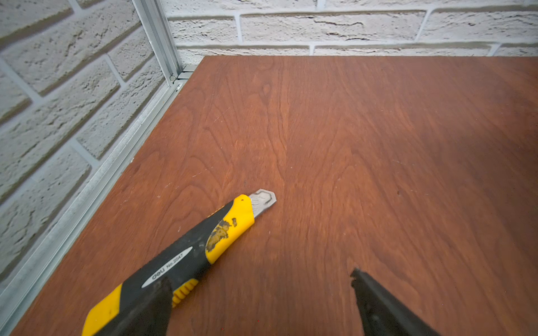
The distance separating the yellow-black utility knife from the fingertips is 72 millimeters.
